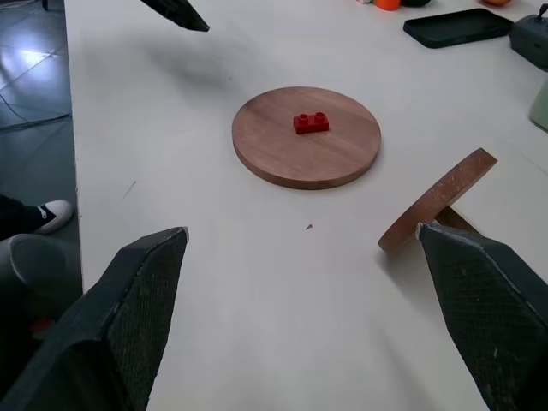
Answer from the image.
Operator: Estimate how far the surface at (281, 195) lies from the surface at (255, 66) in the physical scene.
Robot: 20.9 cm.
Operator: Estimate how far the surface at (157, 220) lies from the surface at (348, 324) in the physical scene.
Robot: 16.1 cm.
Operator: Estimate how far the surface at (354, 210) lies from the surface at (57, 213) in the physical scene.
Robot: 123.6 cm.
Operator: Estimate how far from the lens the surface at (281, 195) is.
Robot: 28.4 cm.
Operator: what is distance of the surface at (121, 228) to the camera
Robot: 26.1 cm.
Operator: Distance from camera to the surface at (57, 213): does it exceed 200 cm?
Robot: Nope.
